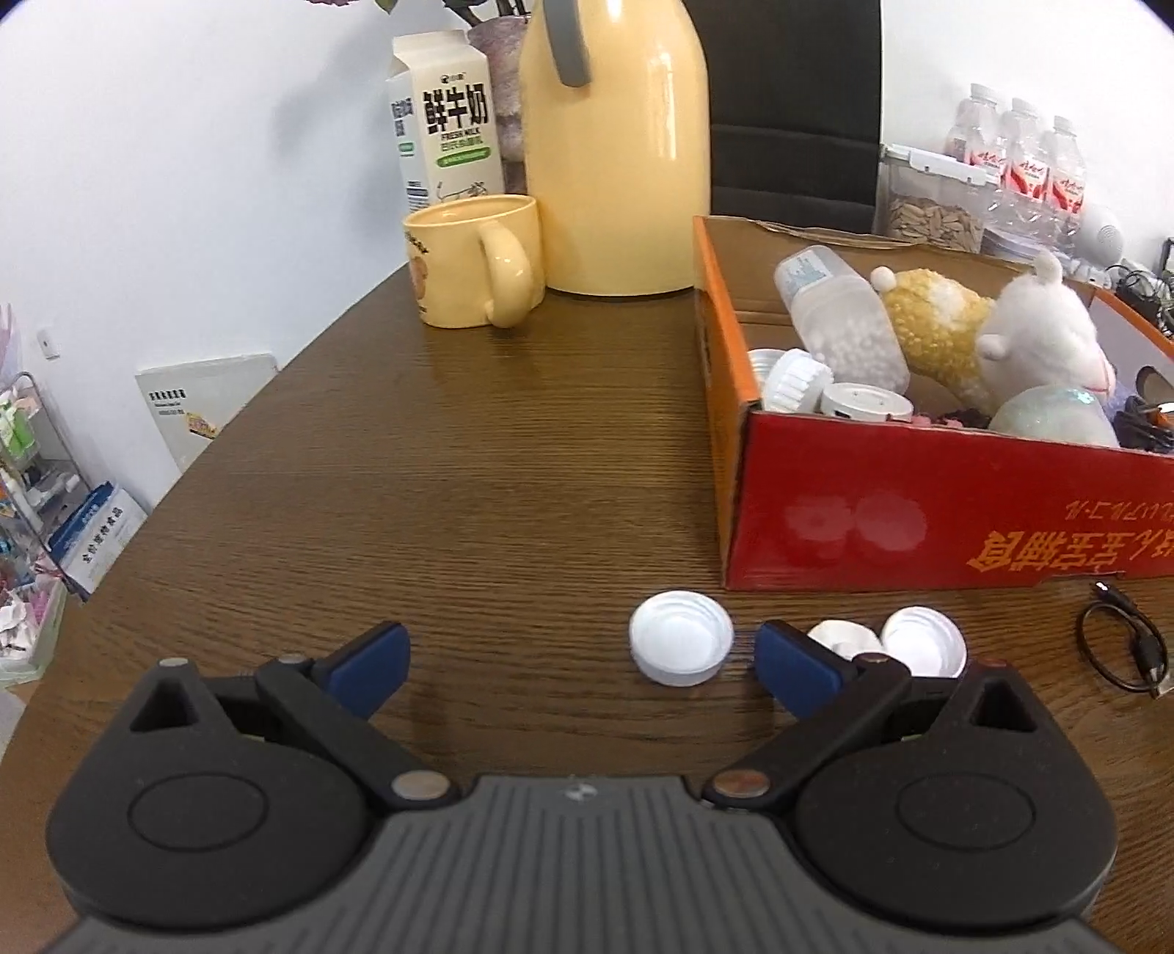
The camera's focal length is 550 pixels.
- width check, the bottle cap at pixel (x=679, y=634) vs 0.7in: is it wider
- yes
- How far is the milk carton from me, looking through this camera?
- 13.7in.
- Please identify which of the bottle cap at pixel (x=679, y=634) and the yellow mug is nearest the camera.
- the bottle cap
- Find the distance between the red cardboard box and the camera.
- That's 5.6in.
